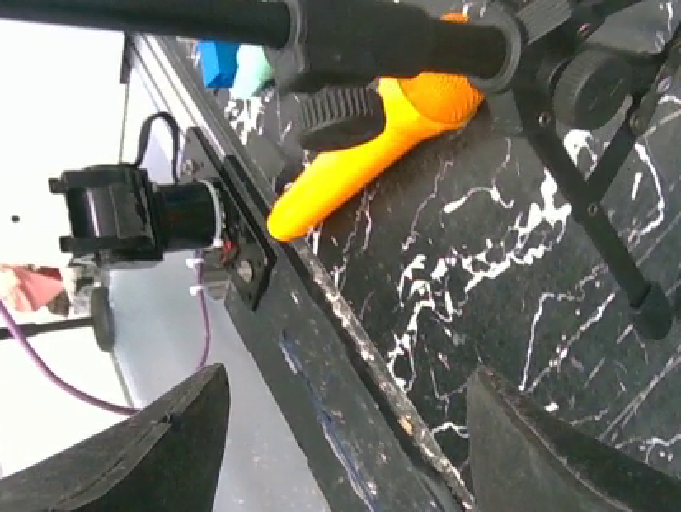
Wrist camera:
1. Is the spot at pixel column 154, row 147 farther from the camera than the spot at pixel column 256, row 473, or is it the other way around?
The spot at pixel column 154, row 147
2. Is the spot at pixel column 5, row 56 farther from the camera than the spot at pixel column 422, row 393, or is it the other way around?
The spot at pixel column 5, row 56
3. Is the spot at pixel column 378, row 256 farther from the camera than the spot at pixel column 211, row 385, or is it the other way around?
The spot at pixel column 378, row 256
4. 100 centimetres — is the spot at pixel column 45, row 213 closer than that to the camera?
Yes
